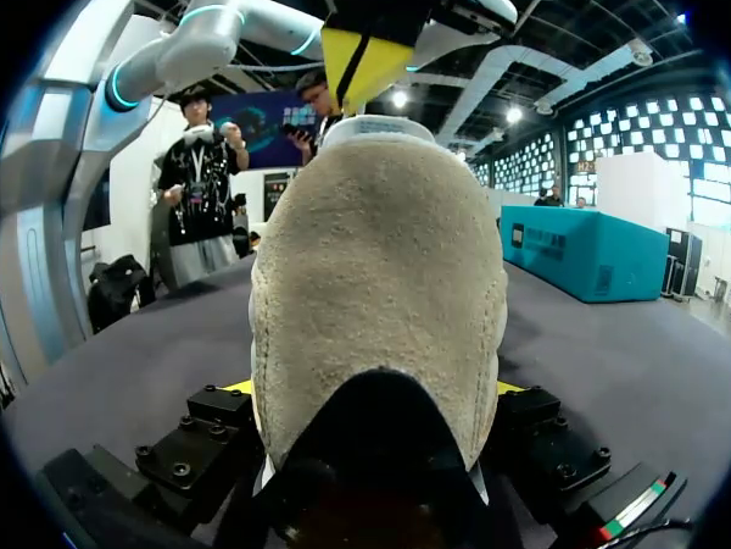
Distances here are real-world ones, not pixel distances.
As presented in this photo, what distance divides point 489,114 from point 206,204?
614.9cm

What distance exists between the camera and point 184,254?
46.03 inches

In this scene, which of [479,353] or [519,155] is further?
[519,155]

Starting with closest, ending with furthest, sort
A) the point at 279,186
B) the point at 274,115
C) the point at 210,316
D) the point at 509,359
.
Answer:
the point at 509,359 < the point at 210,316 < the point at 274,115 < the point at 279,186

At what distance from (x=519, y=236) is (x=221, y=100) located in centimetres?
213.6

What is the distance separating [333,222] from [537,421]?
8.6 centimetres

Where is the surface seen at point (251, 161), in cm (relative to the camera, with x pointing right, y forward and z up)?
(-84.2, 162.7, 83.1)

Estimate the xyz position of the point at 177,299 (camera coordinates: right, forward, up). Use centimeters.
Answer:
(-26.9, 29.2, -3.3)

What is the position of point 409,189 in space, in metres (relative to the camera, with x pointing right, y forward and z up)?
(0.011, 0.062, 0.022)

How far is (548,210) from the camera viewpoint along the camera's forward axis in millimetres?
380

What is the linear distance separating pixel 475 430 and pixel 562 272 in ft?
1.39

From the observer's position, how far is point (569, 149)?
3984mm

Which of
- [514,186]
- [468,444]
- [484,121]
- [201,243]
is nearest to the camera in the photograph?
[468,444]

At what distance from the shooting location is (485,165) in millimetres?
5957

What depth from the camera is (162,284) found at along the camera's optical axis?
2196 mm

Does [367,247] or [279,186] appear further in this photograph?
[279,186]

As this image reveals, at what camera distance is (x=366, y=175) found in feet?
0.21

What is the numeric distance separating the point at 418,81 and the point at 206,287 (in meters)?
5.25

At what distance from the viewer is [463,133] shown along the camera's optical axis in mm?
5869

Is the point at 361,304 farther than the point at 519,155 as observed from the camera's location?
No

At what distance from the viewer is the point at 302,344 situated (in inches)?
2.29

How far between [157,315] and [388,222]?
32.2 centimetres

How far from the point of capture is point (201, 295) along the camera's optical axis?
310 mm
